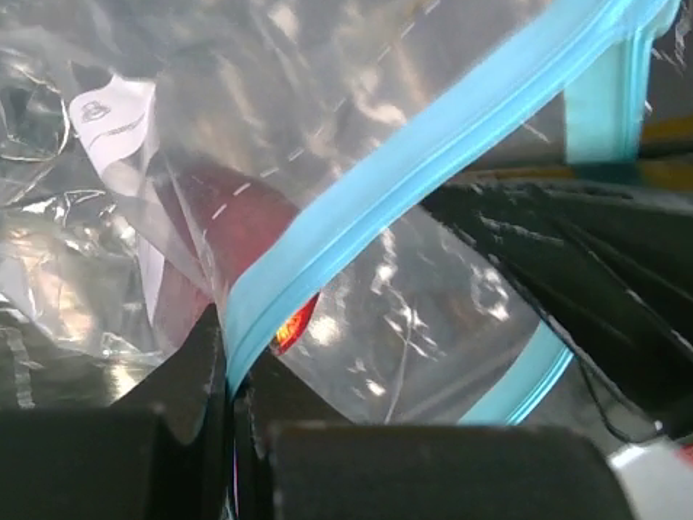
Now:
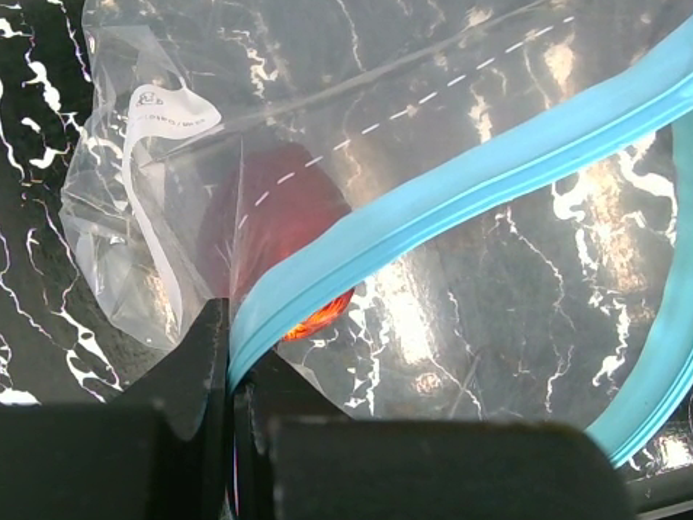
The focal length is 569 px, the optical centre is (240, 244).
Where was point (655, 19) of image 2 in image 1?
out of view
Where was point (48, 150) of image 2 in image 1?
out of view
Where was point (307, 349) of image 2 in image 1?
[123, 313]
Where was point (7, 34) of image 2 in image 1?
out of view
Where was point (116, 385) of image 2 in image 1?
out of view
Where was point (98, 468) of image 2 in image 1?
on the gripper
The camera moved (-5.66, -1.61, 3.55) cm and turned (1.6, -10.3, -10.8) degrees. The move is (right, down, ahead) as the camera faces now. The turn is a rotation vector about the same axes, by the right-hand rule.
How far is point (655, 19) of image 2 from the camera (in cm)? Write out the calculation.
Match in image 1: out of view, so can't triangulate
Depth by eye ≈ 28.4 cm
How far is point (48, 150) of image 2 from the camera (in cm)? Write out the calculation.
Match in image 1: out of view, so can't triangulate
Depth by eye ≈ 32.0 cm
